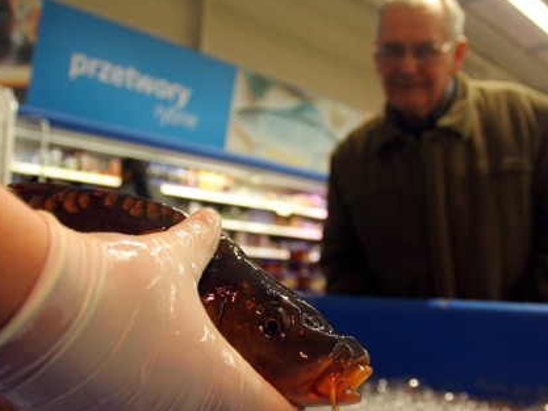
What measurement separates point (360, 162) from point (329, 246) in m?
0.39

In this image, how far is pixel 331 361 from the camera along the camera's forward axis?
2.55 feet

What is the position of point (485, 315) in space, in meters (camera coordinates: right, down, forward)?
(0.62, 0.32, 1.69)

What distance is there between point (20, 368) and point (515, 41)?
8.98 meters

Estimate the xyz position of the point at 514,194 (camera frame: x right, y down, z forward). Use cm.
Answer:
(88, -4, 213)

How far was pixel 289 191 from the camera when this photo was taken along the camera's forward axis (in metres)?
6.89

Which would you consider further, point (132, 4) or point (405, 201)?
point (132, 4)

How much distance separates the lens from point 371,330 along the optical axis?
185cm

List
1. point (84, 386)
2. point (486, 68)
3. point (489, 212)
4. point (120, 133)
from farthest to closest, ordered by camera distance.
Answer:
point (486, 68), point (120, 133), point (489, 212), point (84, 386)

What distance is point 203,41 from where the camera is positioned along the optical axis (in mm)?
6875

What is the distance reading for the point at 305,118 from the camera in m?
7.15

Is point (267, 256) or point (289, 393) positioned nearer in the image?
point (289, 393)

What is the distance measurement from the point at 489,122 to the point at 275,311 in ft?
5.56

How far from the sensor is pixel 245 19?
745 centimetres

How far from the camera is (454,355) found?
69.0 inches

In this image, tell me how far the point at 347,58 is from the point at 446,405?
25.3 ft

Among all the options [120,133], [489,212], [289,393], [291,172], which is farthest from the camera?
[291,172]

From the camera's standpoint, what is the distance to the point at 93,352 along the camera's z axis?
1.92 ft

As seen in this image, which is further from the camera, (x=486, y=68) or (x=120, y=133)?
(x=486, y=68)

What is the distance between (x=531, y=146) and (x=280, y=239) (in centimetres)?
462

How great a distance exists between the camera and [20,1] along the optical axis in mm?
4778

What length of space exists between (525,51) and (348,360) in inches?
356

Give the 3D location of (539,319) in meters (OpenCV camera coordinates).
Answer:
(0.74, 0.32, 1.62)
